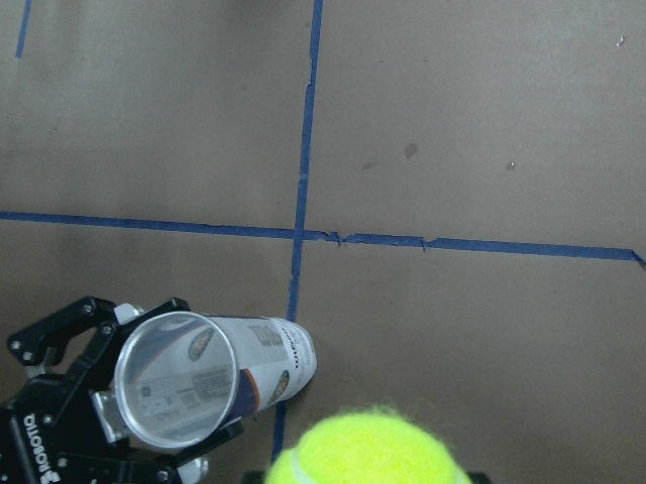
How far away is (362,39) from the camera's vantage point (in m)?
0.493

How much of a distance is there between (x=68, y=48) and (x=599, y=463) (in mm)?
727

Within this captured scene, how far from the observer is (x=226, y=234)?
1.643 feet

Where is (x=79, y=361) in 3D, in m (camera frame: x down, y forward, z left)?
(0.072, 0.277, 0.146)

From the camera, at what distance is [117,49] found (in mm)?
566

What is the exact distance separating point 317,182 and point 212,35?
0.720ft

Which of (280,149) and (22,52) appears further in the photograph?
(22,52)

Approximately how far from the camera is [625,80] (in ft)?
1.400

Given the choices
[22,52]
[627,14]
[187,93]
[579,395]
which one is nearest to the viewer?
[579,395]

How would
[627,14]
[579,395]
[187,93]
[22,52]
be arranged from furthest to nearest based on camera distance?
[22,52], [187,93], [627,14], [579,395]

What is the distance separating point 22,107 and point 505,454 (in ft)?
2.206

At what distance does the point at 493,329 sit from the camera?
426 mm

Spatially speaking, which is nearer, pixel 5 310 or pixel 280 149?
pixel 280 149

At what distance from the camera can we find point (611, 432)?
0.394 meters

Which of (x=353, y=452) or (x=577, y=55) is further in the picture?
(x=577, y=55)

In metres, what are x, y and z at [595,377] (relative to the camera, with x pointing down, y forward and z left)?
(0.119, 0.402, -0.234)

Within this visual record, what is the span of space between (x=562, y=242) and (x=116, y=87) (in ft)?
1.702

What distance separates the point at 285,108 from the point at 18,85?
366mm

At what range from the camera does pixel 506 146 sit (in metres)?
0.444

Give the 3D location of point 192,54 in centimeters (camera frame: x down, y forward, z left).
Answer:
(-21.5, 54.0, 15.3)

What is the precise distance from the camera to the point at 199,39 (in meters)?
0.540

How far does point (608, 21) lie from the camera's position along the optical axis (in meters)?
0.436

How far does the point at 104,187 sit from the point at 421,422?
43.1 centimetres
